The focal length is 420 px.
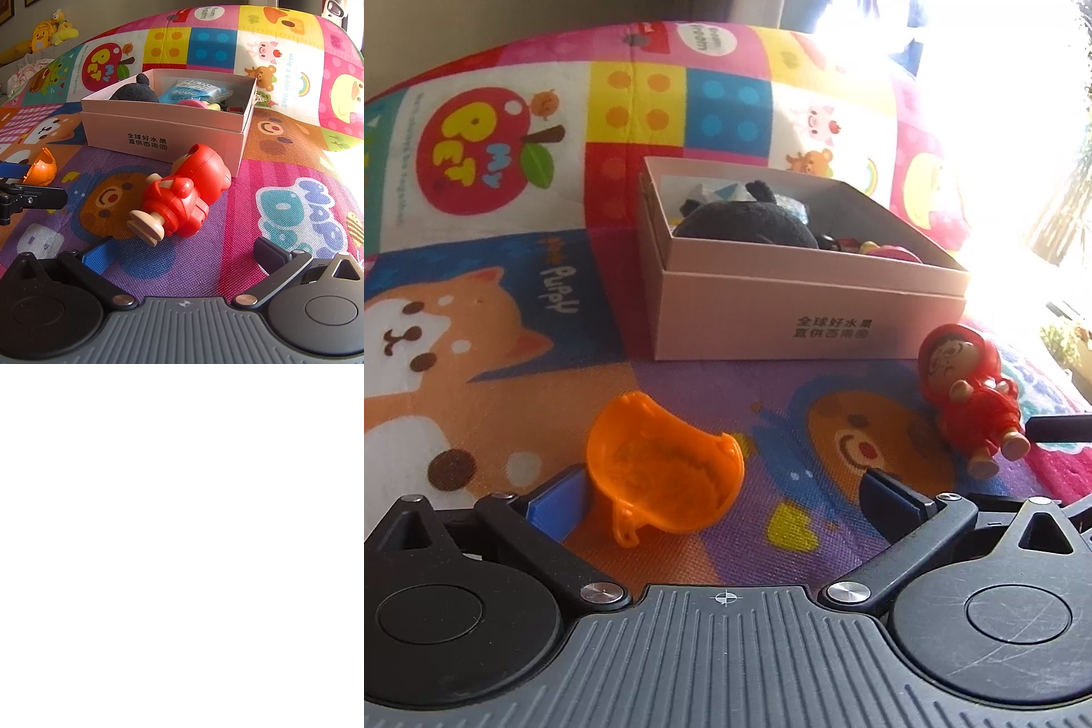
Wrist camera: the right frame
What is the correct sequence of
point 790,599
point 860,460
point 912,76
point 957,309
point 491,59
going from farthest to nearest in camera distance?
1. point 912,76
2. point 491,59
3. point 957,309
4. point 860,460
5. point 790,599

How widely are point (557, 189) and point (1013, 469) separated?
0.412m

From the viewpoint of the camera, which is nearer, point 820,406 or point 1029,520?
point 1029,520

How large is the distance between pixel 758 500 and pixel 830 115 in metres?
0.458

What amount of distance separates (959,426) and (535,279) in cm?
27.4

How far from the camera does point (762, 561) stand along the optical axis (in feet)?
0.453

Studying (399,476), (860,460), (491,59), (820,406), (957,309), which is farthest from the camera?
(491,59)

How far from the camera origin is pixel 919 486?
177mm

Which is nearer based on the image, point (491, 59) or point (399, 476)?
point (399, 476)

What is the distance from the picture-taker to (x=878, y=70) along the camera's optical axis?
18.00 inches

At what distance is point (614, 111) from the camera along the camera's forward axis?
0.336 m

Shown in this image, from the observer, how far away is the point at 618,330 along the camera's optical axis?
232 millimetres

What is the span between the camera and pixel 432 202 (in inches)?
11.08

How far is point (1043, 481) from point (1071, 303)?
6.194 feet

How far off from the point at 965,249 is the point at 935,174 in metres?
0.129

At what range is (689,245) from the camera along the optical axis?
0.588ft

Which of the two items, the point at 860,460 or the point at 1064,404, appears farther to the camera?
the point at 1064,404

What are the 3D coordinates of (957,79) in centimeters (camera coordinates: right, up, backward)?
(130.9, 162.7, -170.4)

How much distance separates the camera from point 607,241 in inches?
12.91

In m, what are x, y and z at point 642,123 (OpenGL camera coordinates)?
(-0.081, 0.232, -0.351)

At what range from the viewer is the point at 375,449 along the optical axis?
5.26 inches

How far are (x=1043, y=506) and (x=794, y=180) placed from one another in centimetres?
34.9

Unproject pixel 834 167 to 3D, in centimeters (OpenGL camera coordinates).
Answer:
(13.0, 23.7, -45.6)
